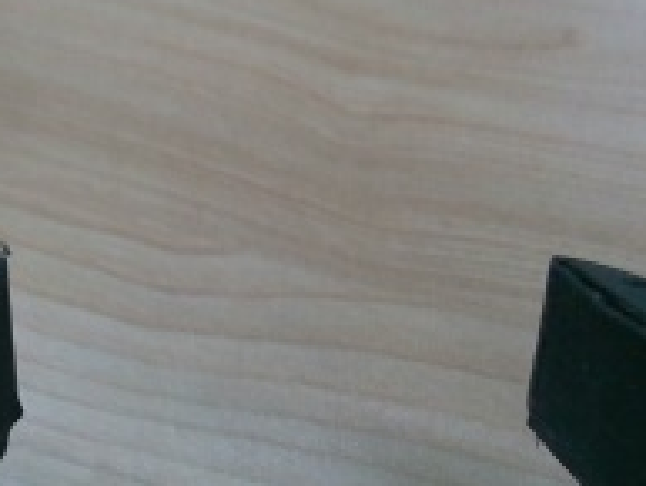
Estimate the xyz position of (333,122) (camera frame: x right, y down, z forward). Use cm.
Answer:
(0.2, -2.9, 17.7)

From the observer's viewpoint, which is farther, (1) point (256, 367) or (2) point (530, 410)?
(1) point (256, 367)

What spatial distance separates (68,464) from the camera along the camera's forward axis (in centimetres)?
12.2

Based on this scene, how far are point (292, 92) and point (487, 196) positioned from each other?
0.174 feet

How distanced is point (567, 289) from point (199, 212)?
85 millimetres

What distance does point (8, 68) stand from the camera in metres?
0.178

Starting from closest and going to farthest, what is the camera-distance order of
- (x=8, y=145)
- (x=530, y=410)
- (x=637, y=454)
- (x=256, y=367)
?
(x=637, y=454)
(x=530, y=410)
(x=256, y=367)
(x=8, y=145)

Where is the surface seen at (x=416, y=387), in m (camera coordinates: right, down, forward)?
(0.017, 0.027, 0.139)

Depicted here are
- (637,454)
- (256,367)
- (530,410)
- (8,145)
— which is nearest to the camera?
(637,454)

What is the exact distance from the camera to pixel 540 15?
0.207 m

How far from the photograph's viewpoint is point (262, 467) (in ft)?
0.414

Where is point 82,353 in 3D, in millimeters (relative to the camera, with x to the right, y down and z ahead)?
(-46, 21, 135)

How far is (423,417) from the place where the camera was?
0.135m

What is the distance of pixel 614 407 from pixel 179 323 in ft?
0.265

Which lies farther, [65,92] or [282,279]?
[65,92]

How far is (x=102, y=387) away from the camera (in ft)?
0.430

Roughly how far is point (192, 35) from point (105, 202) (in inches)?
2.35

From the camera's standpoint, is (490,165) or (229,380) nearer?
(229,380)

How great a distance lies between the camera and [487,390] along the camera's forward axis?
0.140m

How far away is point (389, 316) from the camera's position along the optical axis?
14.7 cm

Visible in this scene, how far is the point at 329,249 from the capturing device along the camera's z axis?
0.155 meters

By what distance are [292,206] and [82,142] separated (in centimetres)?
5.2

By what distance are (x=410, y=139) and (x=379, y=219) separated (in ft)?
0.083
